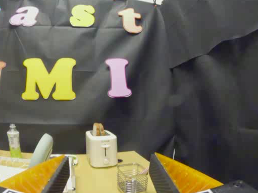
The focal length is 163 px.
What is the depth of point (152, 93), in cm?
112.7
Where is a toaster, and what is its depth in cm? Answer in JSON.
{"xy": [100, 149], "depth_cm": 65.5}
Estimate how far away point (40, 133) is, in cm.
90.4
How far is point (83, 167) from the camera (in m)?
0.65
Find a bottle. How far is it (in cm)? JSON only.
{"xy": [14, 141], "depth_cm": 64.5}
